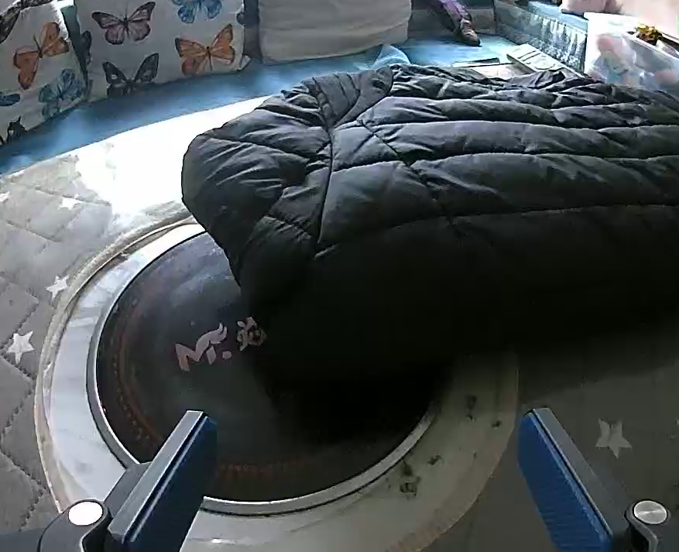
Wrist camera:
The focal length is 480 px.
> closer to camera: the spot at pixel x=277, y=495 or the round dark inset seen at x=178, y=368? If it isn't there, say 'can't see it'.
The spot at pixel x=277, y=495
> Where along the depth axis is the spot at pixel x=148, y=511, counting from the camera?
About 78 mm
> How far is the spot at pixel x=306, y=125 from where the picture was taken?
About 345 mm
